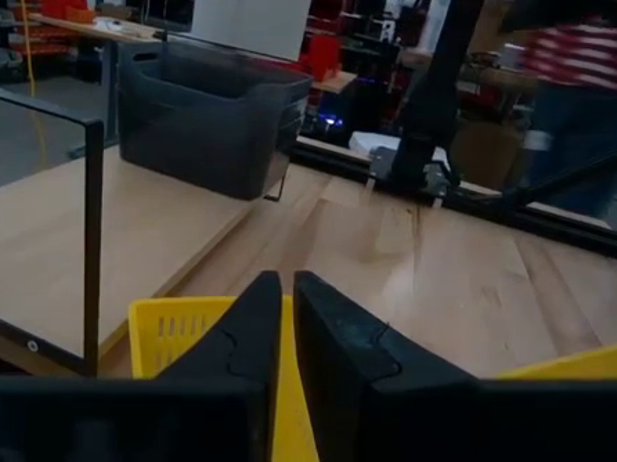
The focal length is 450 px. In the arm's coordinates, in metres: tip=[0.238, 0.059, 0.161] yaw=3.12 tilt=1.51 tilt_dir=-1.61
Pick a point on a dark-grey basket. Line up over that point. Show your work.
Dark-grey basket: at (206, 122)
Spot straight below the gripper: below the picture
Error right in the picture ≈ -0.049 m
Error up in the picture ≈ 0.386 m
Picture right, in the arm's axes = (cos(yaw), sin(yaw)) = (cos(3.12), sin(3.12)) = (-1.000, 0.022)
Picture up, in the arm's axes = (-sin(yaw), cos(yaw)) = (-0.022, -1.000)
Move = error right · picture right + error up · picture up = -0.049 · (-1.000, 0.022) + 0.386 · (-0.022, -1.000) = (0.041, -0.387) m
New position = tip + move = (0.238, 0.059) + (0.041, -0.387) = (0.279, -0.328) m
Length of the move = √(0.041² + (-0.387)²) = 0.389 m
Lined up already (within 0.02 m)? 0.389 ≥ 0.02, so no
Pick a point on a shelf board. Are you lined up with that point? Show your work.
Shelf board: at (13, 241)
Spot straight below the gripper: below the picture
Error right in the picture ≈ -0.173 m
Error up in the picture ≈ 0.214 m
Picture right, in the arm's axes = (cos(yaw), sin(yaw)) = (cos(3.12), sin(3.12)) = (-1.000, 0.022)
Picture up, in the arm's axes = (-sin(yaw), cos(yaw)) = (-0.022, -1.000)
Move = error right · picture right + error up · picture up = -0.173 · (-1.000, 0.022) + 0.214 · (-0.022, -1.000) = (0.168, -0.218) m
New position = tip + move = (0.238, 0.059) + (0.168, -0.218) = (0.406, -0.159) m
Length of the move = √(0.168² + (-0.218)²) = 0.275 m
Lined up (within 0.02 m)? 0.275 ≥ 0.02, so no
